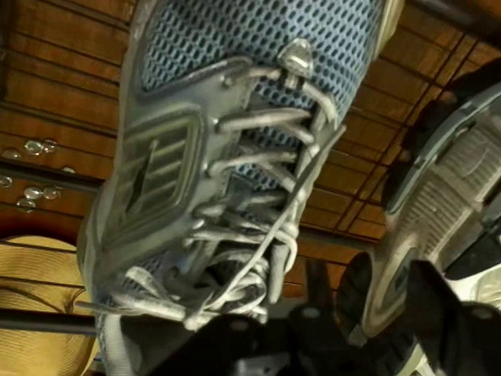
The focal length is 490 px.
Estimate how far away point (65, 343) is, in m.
0.695
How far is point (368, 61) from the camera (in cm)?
21.4
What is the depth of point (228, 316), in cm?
12.0
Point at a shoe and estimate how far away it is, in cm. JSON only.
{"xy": [243, 68], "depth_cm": 18.6}
